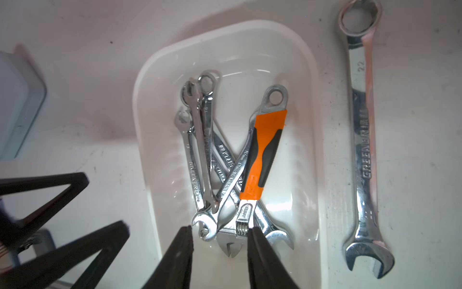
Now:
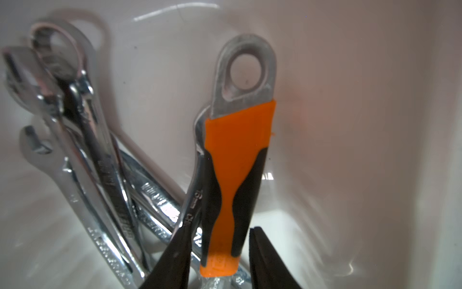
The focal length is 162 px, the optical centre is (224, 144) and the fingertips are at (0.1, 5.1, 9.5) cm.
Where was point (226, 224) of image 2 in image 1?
[258, 166]
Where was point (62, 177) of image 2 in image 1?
[186, 134]
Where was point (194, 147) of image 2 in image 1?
[247, 132]
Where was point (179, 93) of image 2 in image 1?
[245, 105]
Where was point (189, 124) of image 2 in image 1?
[247, 120]
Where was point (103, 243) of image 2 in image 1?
[194, 172]
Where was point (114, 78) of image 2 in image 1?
[219, 95]
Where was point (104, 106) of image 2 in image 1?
[212, 107]
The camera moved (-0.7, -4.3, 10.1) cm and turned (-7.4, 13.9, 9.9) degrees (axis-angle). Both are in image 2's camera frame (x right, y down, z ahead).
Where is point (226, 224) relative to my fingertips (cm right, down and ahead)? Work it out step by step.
Match in image 1: (258, 166)
Lens distortion: small
Corrected for the turn = (258, 166) rotated by (7.4, -13.9, -9.9) degrees = (220, 142)
Shift in y = 142 - 224 = -82 px
Pixels from centre = 142 - 144 = -2 px
Depth = (focal length * move down - pixels from centre * move ahead) / shift = (162 * (-4.3) - (-2) * 10.1) / (-82) = (-696.6 - (-20.2)) / (-82) = -676.4 / (-82) = 8.2 cm
Right of the camera: about 0.1 cm
Down from the camera: about 3.8 cm
From the fingertips = (right, down, depth) - fingertips = (0.1, 3.8, 8.2) - (0.1, 5.1, 9.5) = (0.0, -1.3, -1.3) cm
Between the fingers? maybe
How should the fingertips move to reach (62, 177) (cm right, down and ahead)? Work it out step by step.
Match in image 1: (186, 134)
Lens distortion: small
Corrected for the turn = (186, 134) rotated by (7.4, -13.9, -9.9) degrees = (137, 122)
Shift in x = 137 - 62 = 75 px
Pixels from centre = 137 - 224 = -87 px
Depth = (focal length * move right - pixels from centre * move ahead) / shift = (162 * (-0.7) - (-87) * 10.1) / 75 = (-113.4 - (-878.7)) / 75 = 765.3 / 75 = 10.2 cm
Right of the camera = (x - centre x) * depth / focal length = (62 - 224) * 10.2 / 162 = -10.2 cm
Down from the camera = (y - centre y) * depth / focal length = (177 - 144) * 10.2 / 162 = 2.1 cm
From the fingertips = (right, down, depth) - fingertips = (-10.2, 2.1, 10.2) - (0.1, 5.1, 9.5) = (-10.3, -3.0, 0.7) cm
Between the fingers? no
